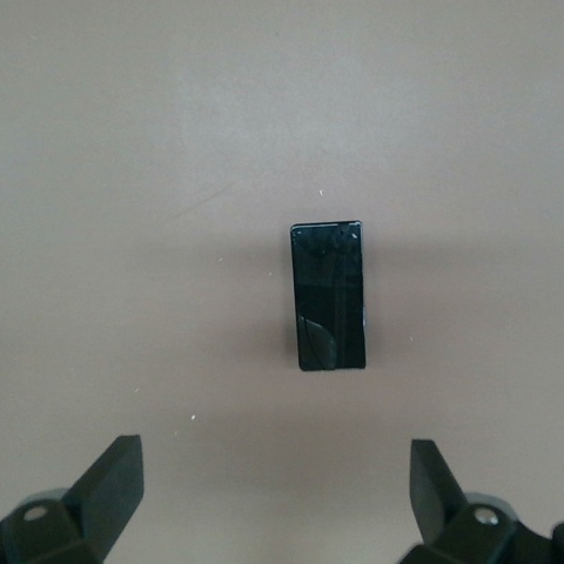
> How far above or below the gripper's pointing line does the black phone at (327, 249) sit in the in-hand camera?
6.0 cm up
